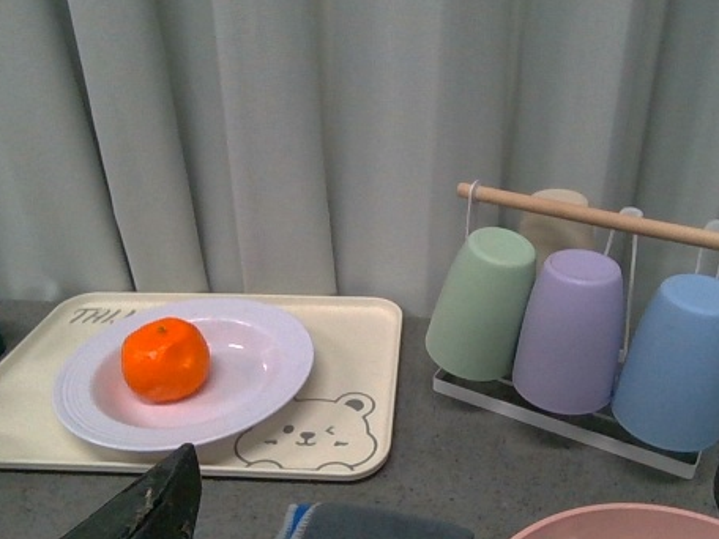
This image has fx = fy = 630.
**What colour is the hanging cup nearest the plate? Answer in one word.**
Green

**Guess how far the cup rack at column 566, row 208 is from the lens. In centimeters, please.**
50.2

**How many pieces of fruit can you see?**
I can see one piece of fruit.

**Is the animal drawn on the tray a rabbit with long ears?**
No, it's a bear with round ears.

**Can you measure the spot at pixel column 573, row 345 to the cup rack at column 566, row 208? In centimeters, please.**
12.6

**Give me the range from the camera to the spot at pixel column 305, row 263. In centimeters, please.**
69.7

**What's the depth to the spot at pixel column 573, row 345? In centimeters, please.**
43.1

